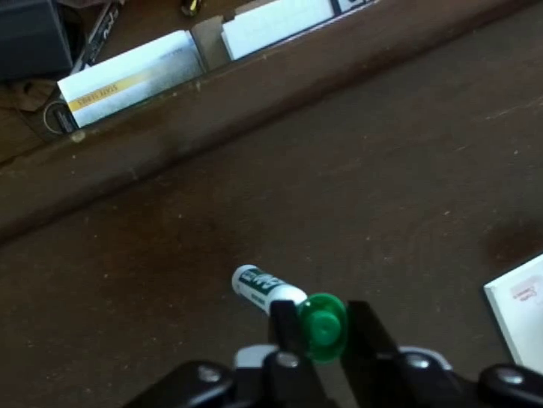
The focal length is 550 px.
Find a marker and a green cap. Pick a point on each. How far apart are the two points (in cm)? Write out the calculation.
Marker: pixel (259, 287), depth ≈ 26.6 cm
Green cap: pixel (323, 328), depth ≈ 16.0 cm
Gap in the image plane ≈ 1.4 cm
Depth gap = 26.6 − 16.0 = 10.6 cm
Straight-line distance = √(gap in the image plane² + depth gap²) = √(1.4² + 10.6²) = 10.7 cm
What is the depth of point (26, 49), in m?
0.35
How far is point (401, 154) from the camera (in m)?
0.31
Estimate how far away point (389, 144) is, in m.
0.31
